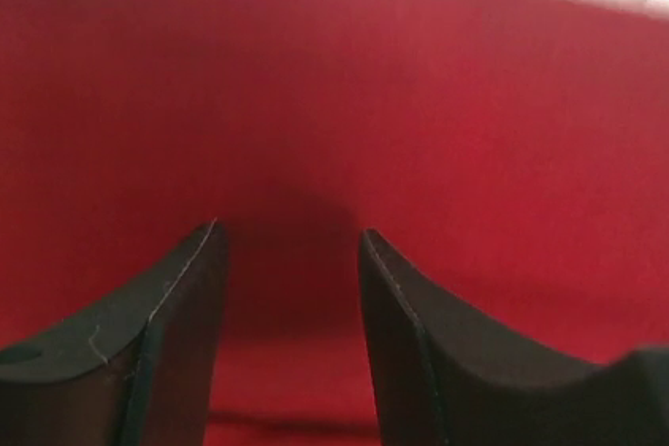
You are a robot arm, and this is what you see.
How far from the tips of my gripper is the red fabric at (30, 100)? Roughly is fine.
Roughly 67 mm.
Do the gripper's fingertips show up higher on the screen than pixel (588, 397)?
Yes.
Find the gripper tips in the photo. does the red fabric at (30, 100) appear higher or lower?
Higher.
